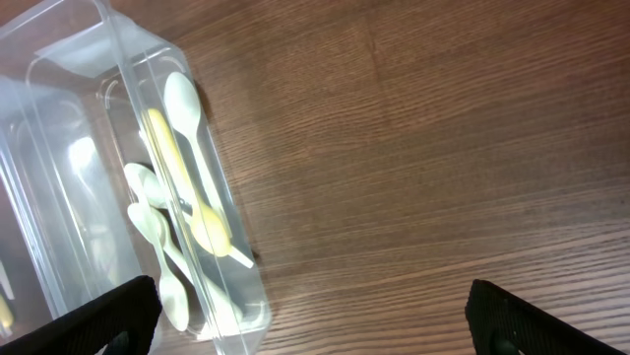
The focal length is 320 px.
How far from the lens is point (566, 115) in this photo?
0.787ft

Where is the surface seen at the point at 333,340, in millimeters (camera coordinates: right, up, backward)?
(20, -155, -301)

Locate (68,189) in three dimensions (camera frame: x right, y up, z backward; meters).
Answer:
(-0.272, -0.015, -0.353)

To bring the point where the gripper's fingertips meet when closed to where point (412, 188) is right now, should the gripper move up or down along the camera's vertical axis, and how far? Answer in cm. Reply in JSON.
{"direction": "up", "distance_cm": 2.4}

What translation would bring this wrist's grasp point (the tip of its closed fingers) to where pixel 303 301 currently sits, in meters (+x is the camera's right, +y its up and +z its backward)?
(-0.008, -0.084, -0.209)

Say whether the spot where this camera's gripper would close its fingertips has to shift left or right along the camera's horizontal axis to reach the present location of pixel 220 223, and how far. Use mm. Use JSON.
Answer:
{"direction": "left", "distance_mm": 86}

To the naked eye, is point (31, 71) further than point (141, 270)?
No

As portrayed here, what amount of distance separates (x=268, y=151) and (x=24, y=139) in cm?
29.4

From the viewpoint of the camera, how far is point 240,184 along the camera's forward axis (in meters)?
0.306

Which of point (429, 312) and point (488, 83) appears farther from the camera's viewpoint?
point (429, 312)

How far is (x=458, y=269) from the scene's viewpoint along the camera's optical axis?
10.58 inches

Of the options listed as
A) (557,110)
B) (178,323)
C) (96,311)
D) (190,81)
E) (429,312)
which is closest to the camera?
(96,311)

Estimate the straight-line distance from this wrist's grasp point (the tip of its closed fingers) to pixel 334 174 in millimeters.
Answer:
194

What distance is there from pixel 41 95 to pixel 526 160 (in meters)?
0.464

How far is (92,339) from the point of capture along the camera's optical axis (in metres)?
0.068

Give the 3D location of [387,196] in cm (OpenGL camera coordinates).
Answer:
(6.5, -1.8, -27.6)

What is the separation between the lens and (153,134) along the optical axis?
1.010ft

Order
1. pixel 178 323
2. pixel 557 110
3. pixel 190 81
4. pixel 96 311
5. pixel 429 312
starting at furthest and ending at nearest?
pixel 178 323 > pixel 190 81 > pixel 429 312 > pixel 557 110 > pixel 96 311

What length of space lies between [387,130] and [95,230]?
0.328 meters

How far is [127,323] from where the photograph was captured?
0.080 m

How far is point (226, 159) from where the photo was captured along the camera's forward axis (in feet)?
1.006

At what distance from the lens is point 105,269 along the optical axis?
353 millimetres

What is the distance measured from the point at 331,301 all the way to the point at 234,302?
0.098 m

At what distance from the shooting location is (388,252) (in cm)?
28.1

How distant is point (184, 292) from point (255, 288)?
0.235 feet

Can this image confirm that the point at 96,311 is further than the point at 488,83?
No

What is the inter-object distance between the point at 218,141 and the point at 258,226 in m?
0.090
